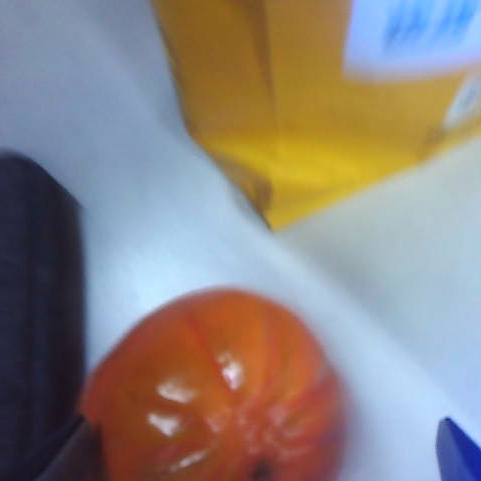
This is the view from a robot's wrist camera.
Measured along the approach axis, the fingertips are short of the orange @ (212, 391) by 0.014 metres.
The side of the gripper that the orange @ (212, 391) is on is the left.
